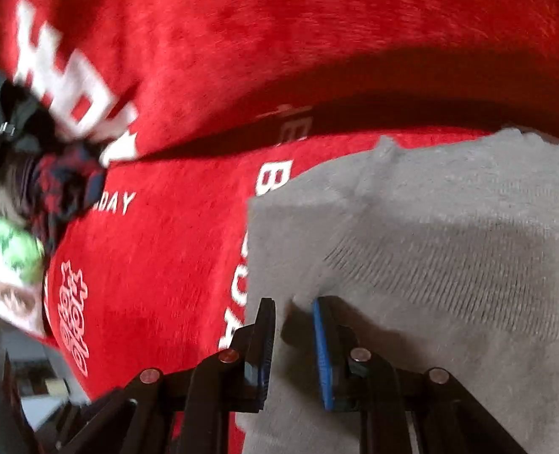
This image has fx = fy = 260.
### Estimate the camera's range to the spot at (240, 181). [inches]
About 8.5 in from the camera.

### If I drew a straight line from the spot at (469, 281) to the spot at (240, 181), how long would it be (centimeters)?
Looks like 18.3 cm.

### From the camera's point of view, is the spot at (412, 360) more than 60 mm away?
Yes.

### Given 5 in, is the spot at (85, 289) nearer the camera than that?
No.

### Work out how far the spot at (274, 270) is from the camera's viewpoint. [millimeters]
It's about 143 mm away.

